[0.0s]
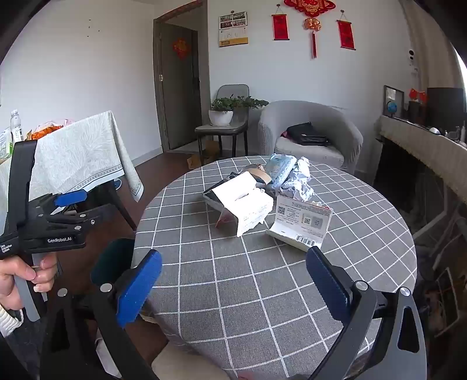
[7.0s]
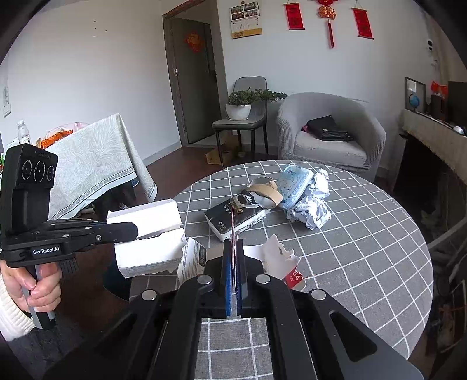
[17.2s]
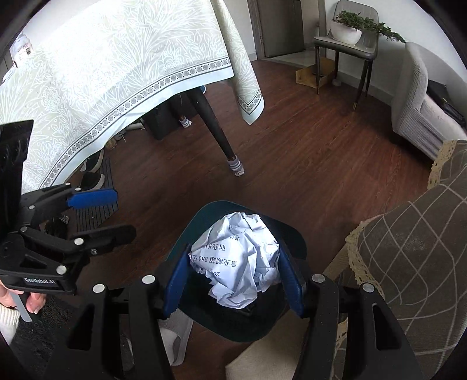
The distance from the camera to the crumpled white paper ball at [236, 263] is 0.09 m.
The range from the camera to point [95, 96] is 0.21 m.
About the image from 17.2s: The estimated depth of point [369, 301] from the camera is 0.05 m.
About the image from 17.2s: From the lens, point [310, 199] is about 0.63 m away.
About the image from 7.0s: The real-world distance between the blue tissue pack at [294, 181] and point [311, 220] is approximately 0.07 m.
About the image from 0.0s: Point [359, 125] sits 1.25 m from the camera.
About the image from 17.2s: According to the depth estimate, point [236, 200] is 0.69 m from the camera.
